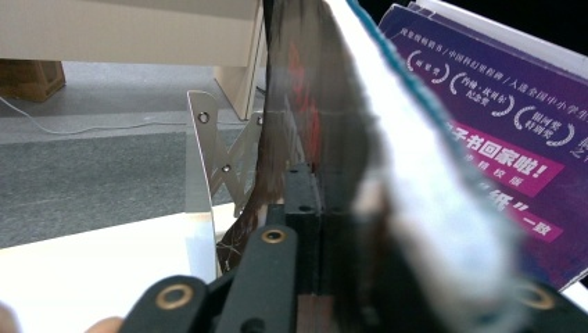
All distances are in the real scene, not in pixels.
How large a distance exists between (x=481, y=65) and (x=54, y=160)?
4.857 ft

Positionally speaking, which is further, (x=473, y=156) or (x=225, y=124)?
(x=225, y=124)

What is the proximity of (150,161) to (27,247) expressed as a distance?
1.103 m

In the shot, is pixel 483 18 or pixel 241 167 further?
pixel 241 167

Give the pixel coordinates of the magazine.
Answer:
(326, 139)

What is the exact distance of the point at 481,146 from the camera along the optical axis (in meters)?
0.190

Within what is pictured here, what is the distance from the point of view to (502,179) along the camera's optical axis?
0.604 feet

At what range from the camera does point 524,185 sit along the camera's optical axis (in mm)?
176

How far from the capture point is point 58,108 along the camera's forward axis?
1433mm

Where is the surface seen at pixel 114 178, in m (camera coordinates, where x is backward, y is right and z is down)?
(-1.210, -0.724, 0.046)

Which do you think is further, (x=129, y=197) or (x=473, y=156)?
(x=129, y=197)

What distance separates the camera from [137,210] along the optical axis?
3.691 ft

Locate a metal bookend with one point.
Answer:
[208,160]

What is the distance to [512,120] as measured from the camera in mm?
178

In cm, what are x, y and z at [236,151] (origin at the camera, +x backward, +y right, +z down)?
(-28.0, -5.3, -1.4)

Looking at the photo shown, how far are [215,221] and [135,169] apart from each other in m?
1.077

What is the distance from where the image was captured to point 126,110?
1.555 metres

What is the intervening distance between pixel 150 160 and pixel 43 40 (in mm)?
564

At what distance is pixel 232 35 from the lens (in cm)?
138.5
